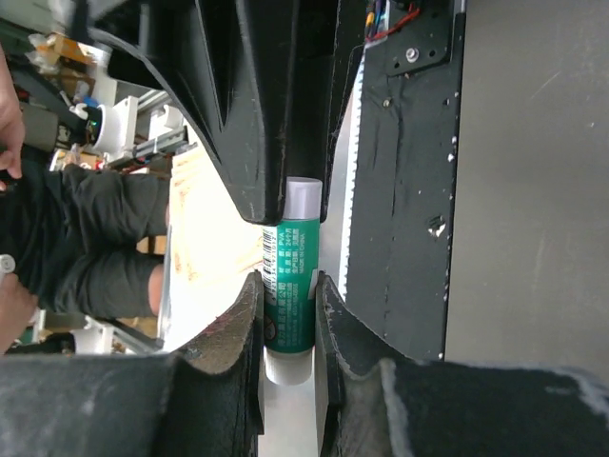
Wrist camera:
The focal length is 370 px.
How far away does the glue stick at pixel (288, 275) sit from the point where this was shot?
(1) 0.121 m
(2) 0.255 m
1
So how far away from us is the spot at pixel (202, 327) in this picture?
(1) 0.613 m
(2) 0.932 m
1
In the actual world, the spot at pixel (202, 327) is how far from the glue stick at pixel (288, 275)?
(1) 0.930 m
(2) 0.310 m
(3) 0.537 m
3
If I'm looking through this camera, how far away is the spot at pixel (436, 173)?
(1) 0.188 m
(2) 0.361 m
2
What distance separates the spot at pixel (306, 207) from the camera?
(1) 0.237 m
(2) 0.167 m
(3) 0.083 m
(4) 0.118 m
4
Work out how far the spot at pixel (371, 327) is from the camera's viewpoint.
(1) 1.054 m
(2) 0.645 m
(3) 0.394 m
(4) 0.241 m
3
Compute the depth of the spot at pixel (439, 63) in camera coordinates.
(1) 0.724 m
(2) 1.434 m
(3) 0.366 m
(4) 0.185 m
3
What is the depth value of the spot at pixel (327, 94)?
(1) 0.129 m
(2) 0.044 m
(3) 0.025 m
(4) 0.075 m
1
